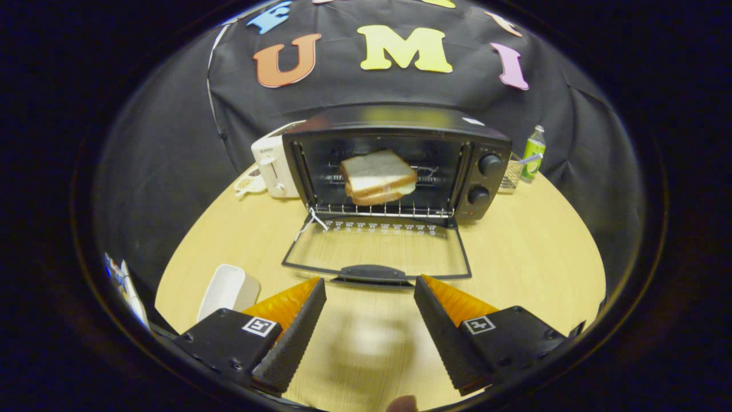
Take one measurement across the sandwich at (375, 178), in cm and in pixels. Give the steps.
Actual span ~ 10.3 cm
Edges: (345, 186), (413, 169)
Span in the image = sqrt((413 - 345)**2 + (186 - 169)**2) = 70 px
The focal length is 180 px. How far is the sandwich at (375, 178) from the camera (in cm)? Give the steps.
Depth = focal length * actual span / span in the image = 180 * 10.3 / 70 = 26.5 cm
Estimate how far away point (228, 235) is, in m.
0.313
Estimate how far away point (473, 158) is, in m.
0.215
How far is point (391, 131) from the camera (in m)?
0.214
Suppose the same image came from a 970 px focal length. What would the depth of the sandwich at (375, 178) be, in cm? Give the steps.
Depth = focal length * actual span / span in the image = 970 * 10.3 / 70 = 142.7 cm
